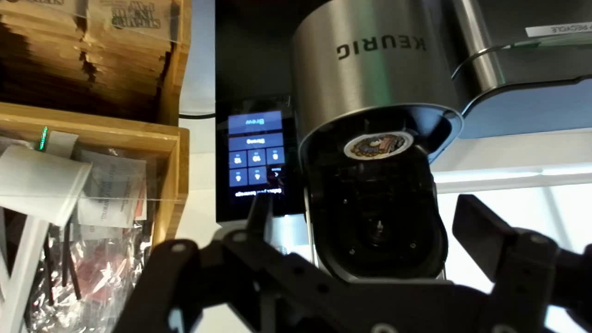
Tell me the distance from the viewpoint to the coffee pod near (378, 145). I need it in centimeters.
26.0 cm or so.

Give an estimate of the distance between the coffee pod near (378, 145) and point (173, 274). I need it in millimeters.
Straight line: 197 mm.

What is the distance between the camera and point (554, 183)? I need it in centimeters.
It's about 119.2 cm away.

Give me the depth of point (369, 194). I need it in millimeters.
I'd say 293 mm.

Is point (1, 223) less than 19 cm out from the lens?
No

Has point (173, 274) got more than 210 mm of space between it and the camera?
No

